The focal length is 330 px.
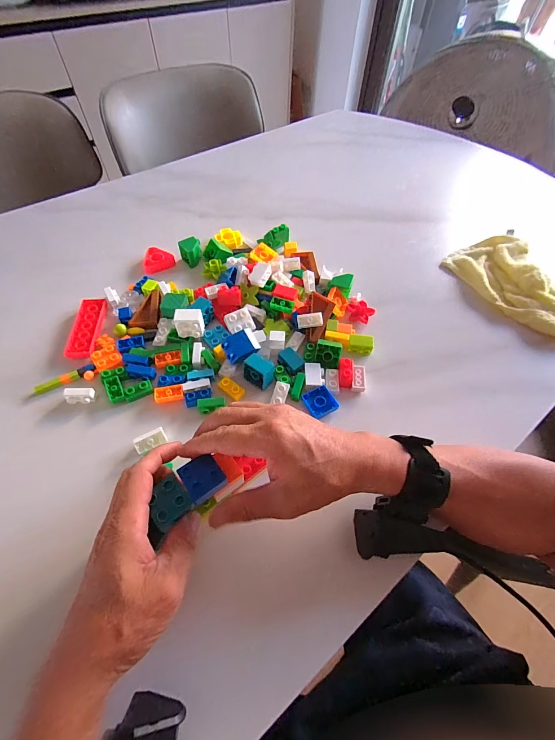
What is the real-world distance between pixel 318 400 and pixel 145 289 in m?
0.301

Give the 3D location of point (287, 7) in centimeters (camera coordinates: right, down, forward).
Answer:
(5.5, -202.3, 184.0)

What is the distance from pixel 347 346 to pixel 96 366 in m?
0.316

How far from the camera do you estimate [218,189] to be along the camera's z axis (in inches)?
25.14

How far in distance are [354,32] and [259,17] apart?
612 mm

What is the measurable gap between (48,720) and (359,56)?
2978mm

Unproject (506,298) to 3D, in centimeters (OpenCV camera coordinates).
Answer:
(34.7, -10.8, 49.9)

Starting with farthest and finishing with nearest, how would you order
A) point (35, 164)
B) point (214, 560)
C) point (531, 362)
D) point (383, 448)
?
point (35, 164)
point (531, 362)
point (214, 560)
point (383, 448)

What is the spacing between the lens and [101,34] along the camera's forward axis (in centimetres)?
143.1

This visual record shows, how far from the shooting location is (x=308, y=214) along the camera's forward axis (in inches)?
25.28

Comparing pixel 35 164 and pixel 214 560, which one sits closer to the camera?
pixel 214 560

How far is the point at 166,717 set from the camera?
0.214 metres

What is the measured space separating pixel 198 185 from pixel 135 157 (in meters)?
0.435

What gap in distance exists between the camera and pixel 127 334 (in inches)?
17.33

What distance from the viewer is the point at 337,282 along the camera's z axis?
0.480 metres

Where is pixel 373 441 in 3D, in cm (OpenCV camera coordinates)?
(8.4, 6.2, 28.8)

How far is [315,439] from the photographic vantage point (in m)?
0.260

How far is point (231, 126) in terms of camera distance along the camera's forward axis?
1.002 m

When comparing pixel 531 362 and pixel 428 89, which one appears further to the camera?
pixel 428 89

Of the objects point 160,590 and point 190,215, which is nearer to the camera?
point 160,590

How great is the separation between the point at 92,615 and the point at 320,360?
1.043 ft

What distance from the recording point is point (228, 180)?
0.651 m

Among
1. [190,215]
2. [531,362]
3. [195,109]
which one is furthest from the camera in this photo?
[195,109]
